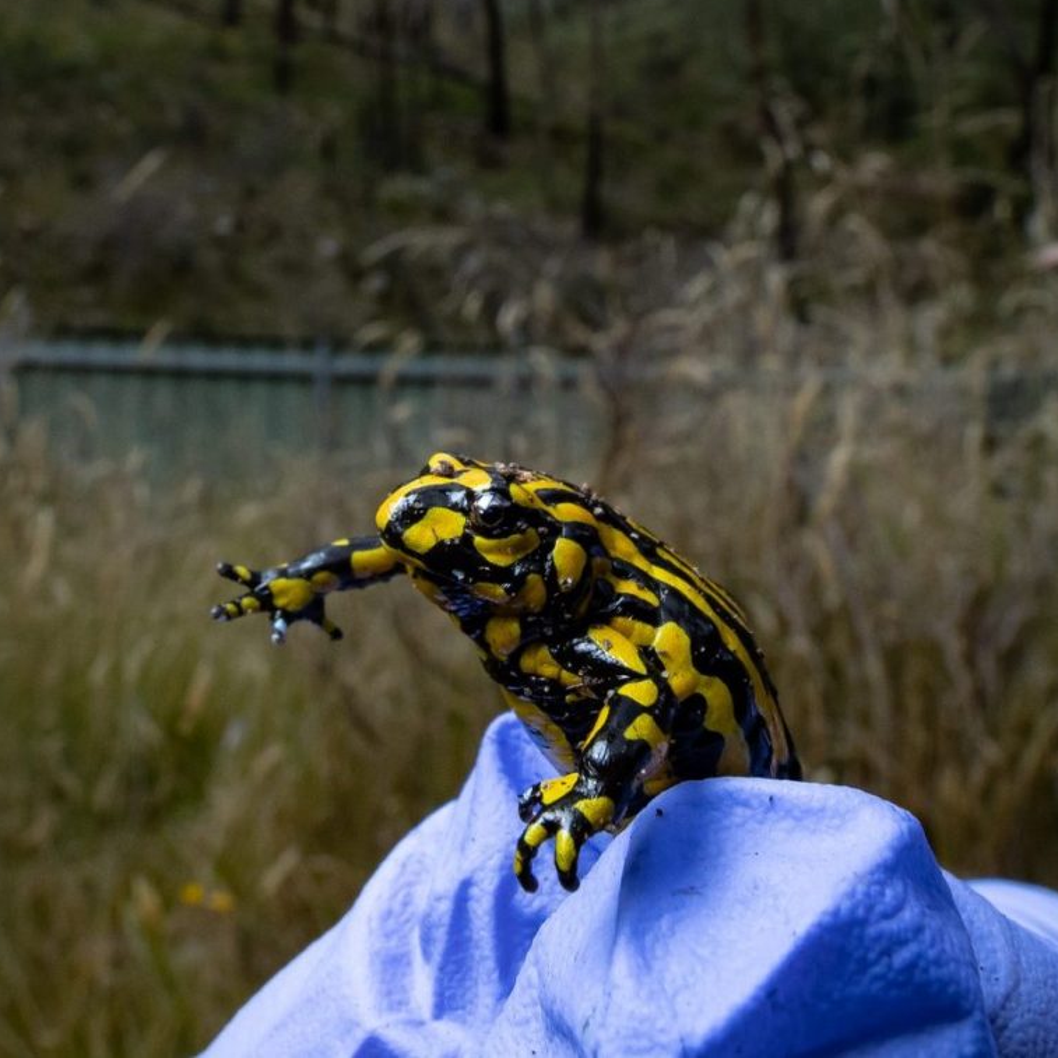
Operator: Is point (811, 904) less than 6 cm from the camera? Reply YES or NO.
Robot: NO
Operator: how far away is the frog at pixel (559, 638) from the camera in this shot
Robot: That's 8.6 cm.
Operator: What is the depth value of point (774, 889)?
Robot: Looks like 8.2 cm.
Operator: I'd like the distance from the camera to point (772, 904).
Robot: I'd estimate 8.1 cm.
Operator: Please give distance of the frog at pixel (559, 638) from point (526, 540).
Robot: Around 0.5 cm, point to point.
